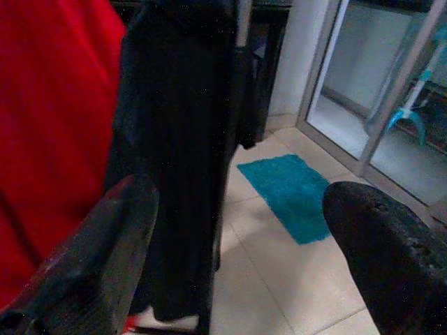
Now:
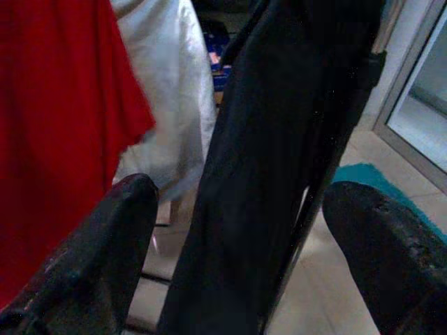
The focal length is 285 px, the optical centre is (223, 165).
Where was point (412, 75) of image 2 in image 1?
[319, 78]
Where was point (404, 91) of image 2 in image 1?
[316, 93]
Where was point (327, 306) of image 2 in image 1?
[264, 273]
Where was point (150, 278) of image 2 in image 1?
hidden
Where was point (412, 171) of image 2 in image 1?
[328, 157]
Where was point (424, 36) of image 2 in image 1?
[323, 46]
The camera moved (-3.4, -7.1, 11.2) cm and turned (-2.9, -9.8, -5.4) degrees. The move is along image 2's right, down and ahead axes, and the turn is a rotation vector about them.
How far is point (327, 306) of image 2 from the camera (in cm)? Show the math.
Match in image 1: (264, 273)
Lens distortion: small
With the camera's turn undone = (264, 273) rotated by (2.9, 9.8, 5.4) degrees = (304, 266)
Shift in y = 266 - 306 = -40 px
Pixels from centre = 266 - 165 = 101 px
Depth = (focal length * move down - pixels from centre * move ahead) / shift = (285 * (-7.1) - 101 * 11.2) / (-40) = (-2023.5 - 1131.2) / (-40) = -3154.7 / (-40) = 78.9 cm
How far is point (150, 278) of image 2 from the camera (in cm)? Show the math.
Match in image 1: hidden, so can't triangulate
Depth by eye ≈ 85.9 cm
